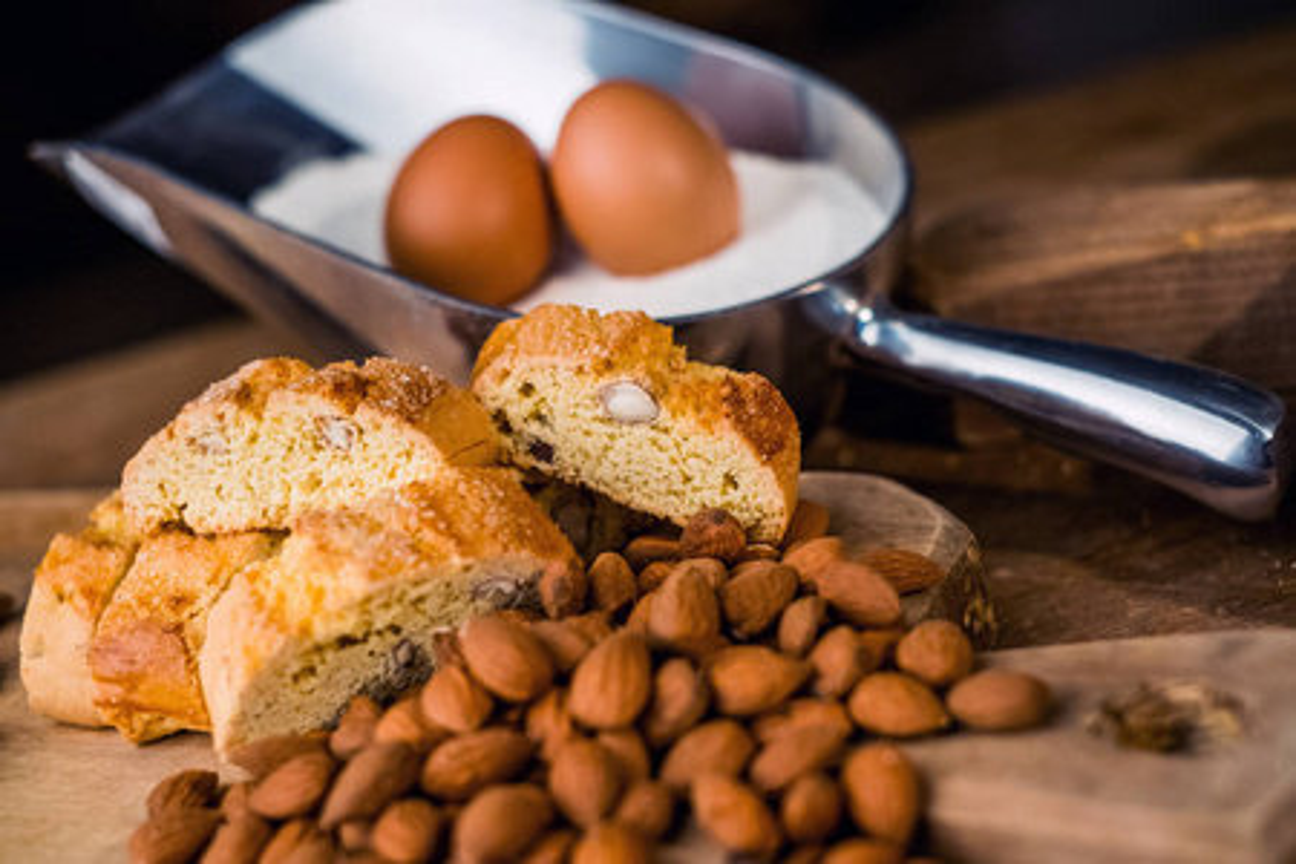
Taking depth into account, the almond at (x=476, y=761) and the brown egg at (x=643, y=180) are 18 centimetres apart.
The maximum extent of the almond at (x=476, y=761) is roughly 2 centimetres.
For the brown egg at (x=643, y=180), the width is 4 centimetres.
